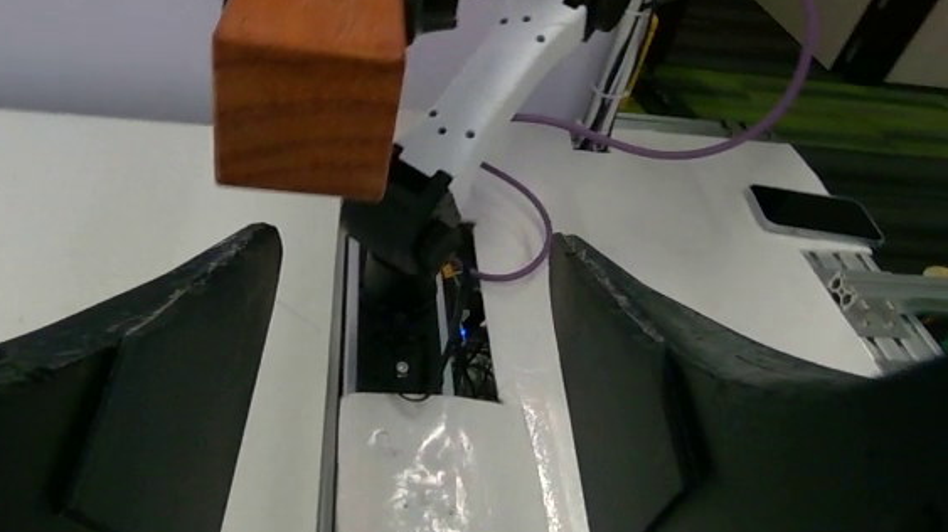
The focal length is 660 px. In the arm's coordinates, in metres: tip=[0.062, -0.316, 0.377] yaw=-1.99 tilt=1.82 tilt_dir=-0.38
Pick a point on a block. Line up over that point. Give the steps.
Block: at (310, 58)
Where the gripper would land: below the picture
Offset right in the picture ~ -0.020 m
Offset up in the picture ~ -0.016 m (measured parallel to the ground, though from here the point appears above the landing spot)
Picture right, in the arm's axes = (cos(yaw), sin(yaw)) = (cos(-1.99), sin(-1.99)) = (-0.407, -0.913)
Picture up, in the arm's axes = (-sin(yaw), cos(yaw)) = (0.913, -0.407)
Move = offset right * picture right + offset up * picture up = -0.020 * (-0.407, -0.913) + (-0.016) * (0.913, -0.407) = (-0.006, 0.025) m
New position = tip + move = (0.062, -0.316) + (-0.006, 0.025) = (0.056, -0.291) m
Length of the move = sqrt((-0.006)**2 + 0.025**2) = 0.026 m
Lined up before the move (within 0.02 m)? 0.026 >= 0.02, so no
